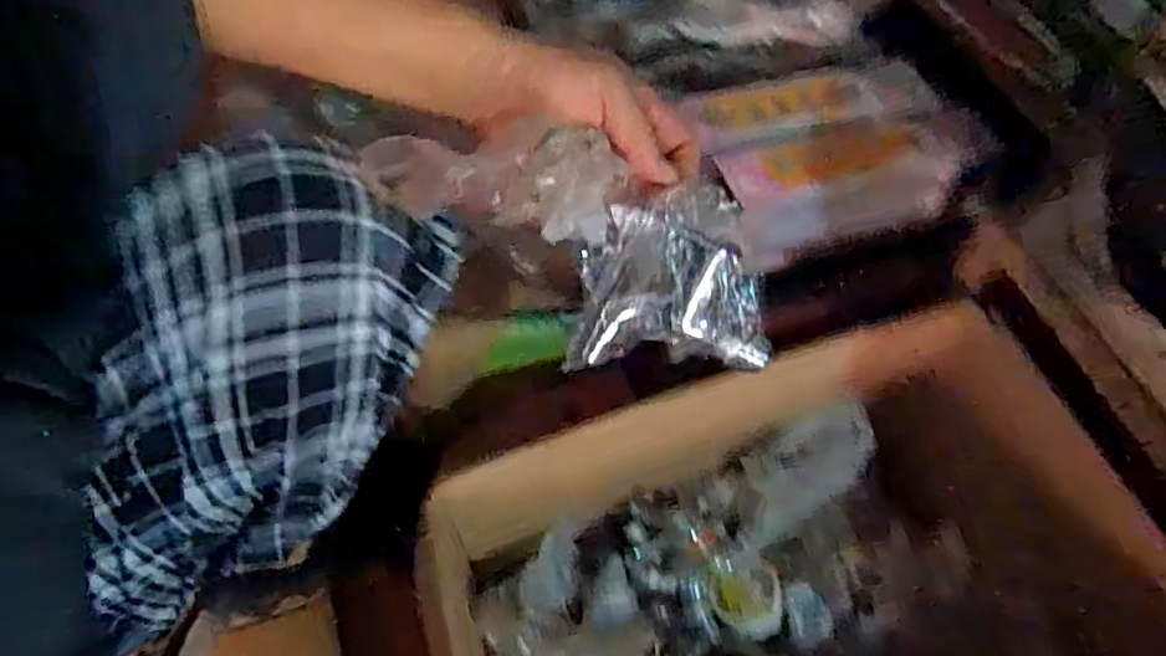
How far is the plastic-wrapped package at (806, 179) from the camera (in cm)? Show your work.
Opposite edges: (727, 186), (956, 111)
Actual size ≈ 19.4 cm
Size in pixels = √((956 − 727)² + (186 − 111)²) = 241 px
Focal length ≈ 690 px
Distance from the camera = focal length × actual size ÷ size in pixels = 690 × 19.4 ÷ 241 = 55.5 cm
